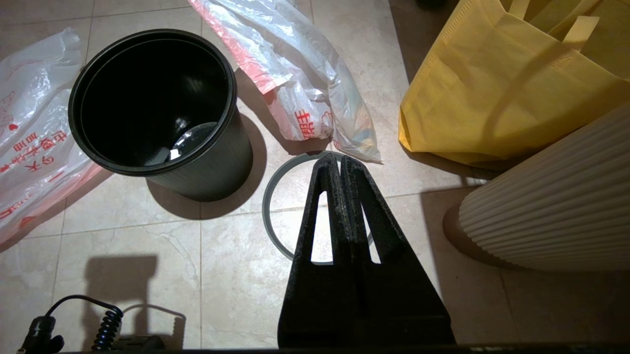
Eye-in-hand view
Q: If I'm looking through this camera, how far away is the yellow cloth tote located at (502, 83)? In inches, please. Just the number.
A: 18
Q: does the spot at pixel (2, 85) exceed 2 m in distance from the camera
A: No
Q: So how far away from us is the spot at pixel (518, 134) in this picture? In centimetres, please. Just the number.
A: 50
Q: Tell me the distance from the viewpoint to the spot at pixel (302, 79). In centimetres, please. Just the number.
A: 59
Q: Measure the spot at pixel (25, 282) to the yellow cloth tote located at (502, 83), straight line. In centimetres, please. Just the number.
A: 97
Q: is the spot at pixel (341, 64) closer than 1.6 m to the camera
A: Yes
